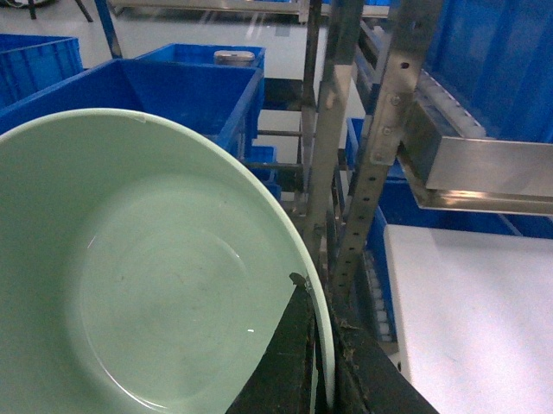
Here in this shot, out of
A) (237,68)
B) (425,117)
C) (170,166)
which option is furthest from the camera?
(237,68)

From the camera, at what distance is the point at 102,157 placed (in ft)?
0.331

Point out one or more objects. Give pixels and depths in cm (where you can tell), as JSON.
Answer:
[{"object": "green bowl", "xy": [146, 266], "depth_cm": 12.5}, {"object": "blue bin", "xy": [174, 87]}, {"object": "bowl stand perforated steel posts", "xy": [384, 137], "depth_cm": 54.5}]

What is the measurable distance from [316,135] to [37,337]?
453 millimetres

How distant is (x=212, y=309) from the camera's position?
0.122m

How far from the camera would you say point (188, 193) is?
116 mm

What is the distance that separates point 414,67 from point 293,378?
494 mm

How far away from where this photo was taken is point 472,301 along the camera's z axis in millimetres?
457

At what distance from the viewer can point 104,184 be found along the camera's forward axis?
0.373ft

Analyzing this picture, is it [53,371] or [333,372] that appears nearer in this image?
[333,372]

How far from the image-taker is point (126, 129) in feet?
0.278

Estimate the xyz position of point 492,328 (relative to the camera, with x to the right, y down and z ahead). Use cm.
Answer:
(26.0, 14.4, 43.0)

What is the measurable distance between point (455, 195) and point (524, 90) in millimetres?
146

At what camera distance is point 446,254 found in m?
0.512

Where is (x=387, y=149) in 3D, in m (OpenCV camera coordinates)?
(0.168, -0.104, 0.560)

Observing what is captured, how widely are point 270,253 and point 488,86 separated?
49.2 cm

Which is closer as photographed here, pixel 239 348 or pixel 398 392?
pixel 398 392

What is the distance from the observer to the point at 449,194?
1.556 feet
